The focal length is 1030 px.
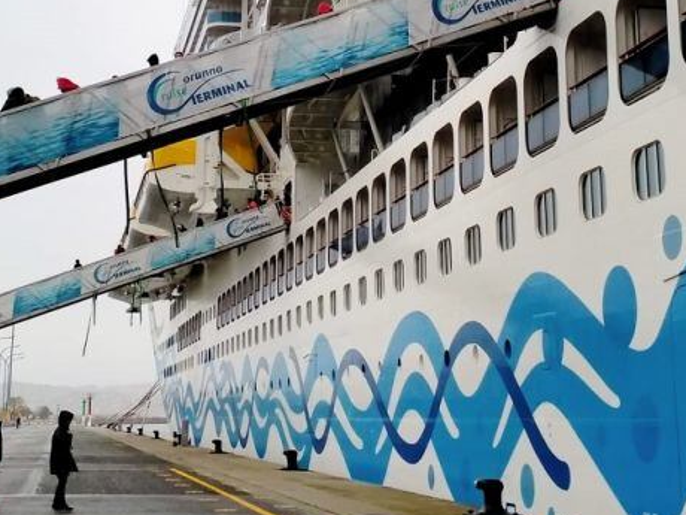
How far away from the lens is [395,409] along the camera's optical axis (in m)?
24.1

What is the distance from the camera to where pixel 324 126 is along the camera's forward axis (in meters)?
33.1

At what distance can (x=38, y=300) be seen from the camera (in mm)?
43906

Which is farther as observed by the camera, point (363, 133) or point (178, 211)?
point (178, 211)

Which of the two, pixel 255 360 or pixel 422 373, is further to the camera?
pixel 255 360

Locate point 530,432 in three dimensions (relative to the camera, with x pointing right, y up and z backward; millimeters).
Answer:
(3048, -2842, -16772)

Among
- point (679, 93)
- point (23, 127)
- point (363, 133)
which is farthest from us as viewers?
point (363, 133)

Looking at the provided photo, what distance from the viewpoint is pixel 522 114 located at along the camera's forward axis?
17.5m

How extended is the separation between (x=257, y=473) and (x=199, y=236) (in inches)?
495

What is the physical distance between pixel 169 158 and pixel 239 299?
7328 millimetres

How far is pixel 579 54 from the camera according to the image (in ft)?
53.6

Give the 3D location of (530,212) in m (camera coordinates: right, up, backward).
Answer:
(3.07, 0.73, -16.84)

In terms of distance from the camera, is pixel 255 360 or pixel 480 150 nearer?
pixel 480 150

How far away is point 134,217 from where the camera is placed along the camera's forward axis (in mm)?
51178

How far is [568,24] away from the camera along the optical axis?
16341mm

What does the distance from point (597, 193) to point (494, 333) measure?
14.3 ft

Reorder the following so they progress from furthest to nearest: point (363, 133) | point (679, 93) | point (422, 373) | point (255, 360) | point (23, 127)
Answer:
point (255, 360), point (363, 133), point (422, 373), point (23, 127), point (679, 93)

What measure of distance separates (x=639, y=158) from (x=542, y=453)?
522cm

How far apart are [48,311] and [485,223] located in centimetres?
2964

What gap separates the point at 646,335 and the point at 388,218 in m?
12.5

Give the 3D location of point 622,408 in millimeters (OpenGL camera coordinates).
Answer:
(3770, -2031, -13888)

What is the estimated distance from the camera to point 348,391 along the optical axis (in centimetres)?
2846

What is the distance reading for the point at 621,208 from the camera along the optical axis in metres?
13.9
